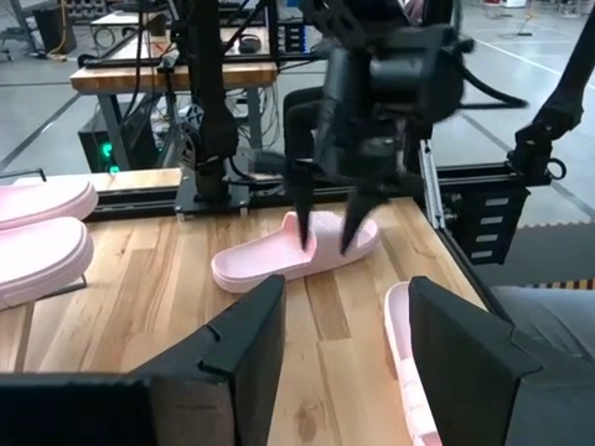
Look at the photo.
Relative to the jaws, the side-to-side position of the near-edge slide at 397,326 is 8.4 centimeters right.
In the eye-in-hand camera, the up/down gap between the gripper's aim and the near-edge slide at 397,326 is 21.8 centimeters down.
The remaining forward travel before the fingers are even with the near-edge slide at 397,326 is 30.9 centimeters.
